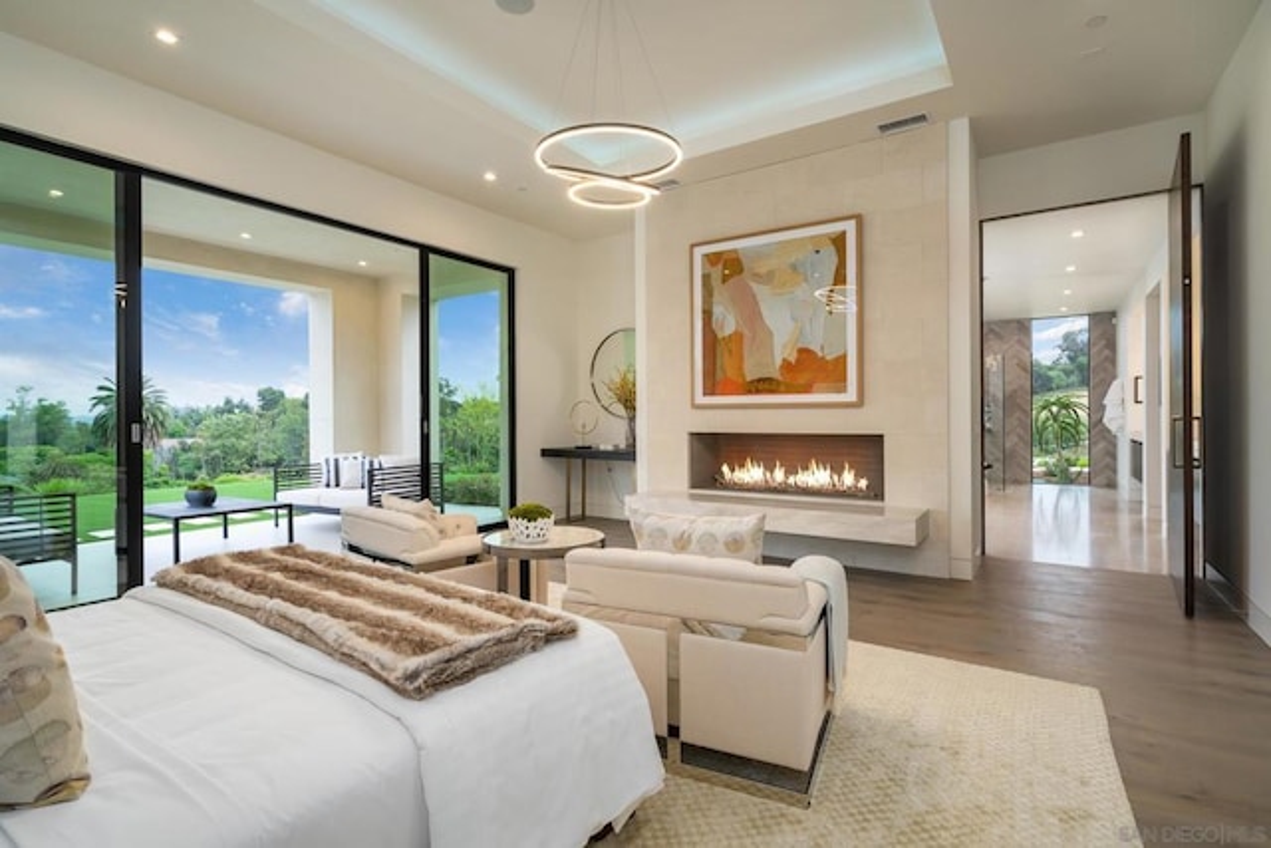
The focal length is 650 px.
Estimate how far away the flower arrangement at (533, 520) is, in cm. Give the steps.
Edges: (507, 521), (554, 521)
Actual size ≈ 23.9 cm
Apparent size = 554 - 507 = 47 px
Distance from the camera = focal length · actual size / apparent size = 650 · 23.9 / 47 = 330.5 cm
